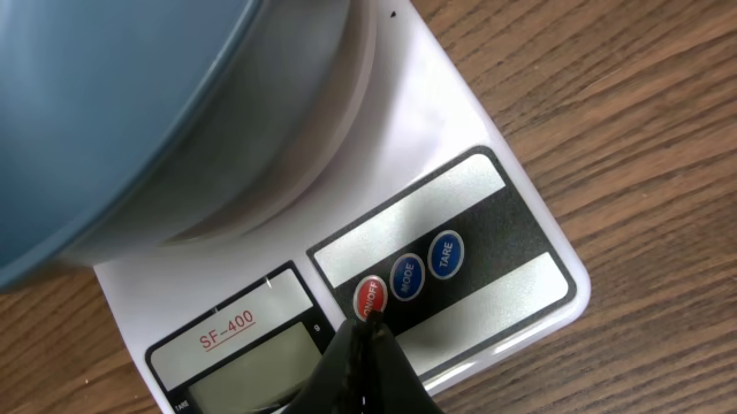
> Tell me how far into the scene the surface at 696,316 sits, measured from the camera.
4.7 inches
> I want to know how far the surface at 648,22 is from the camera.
5.0 inches
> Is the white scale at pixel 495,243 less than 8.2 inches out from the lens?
yes
